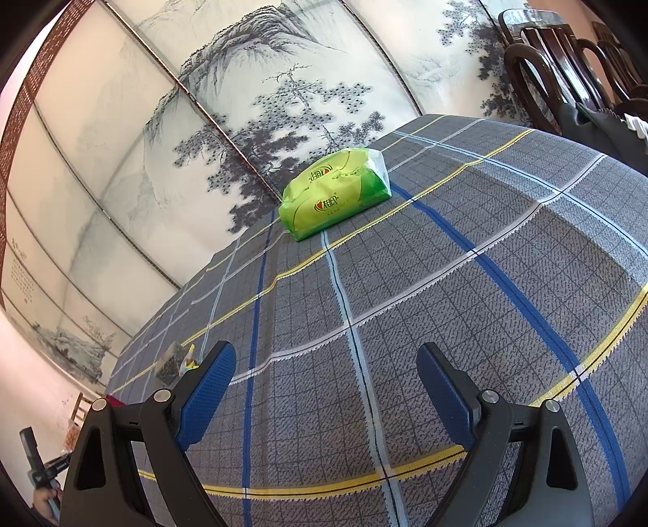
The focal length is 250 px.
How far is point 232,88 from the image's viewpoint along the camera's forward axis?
1.537 feet

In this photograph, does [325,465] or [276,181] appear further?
[276,181]

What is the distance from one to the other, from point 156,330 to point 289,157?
1.874 ft

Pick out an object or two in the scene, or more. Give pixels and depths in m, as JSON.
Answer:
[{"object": "green packet", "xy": [334, 195], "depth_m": 0.270}]

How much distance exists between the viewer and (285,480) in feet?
0.37

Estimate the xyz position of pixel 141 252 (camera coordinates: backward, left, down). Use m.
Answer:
(-0.697, 0.644, -0.077)

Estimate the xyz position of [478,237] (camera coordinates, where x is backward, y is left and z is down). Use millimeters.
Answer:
(-158, -113, -28)

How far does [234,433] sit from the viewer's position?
6.45 inches

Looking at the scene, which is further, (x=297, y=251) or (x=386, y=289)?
(x=297, y=251)

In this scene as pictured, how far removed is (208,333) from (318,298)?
0.19m

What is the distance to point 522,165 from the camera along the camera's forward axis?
16.9 cm

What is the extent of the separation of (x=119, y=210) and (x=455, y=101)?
1141 mm

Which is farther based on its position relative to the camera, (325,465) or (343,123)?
(343,123)

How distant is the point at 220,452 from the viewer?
0.16 meters

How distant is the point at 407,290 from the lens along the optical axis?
6.65 inches

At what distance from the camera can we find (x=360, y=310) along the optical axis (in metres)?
0.18

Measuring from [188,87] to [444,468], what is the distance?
0.79 meters

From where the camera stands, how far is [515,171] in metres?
0.17
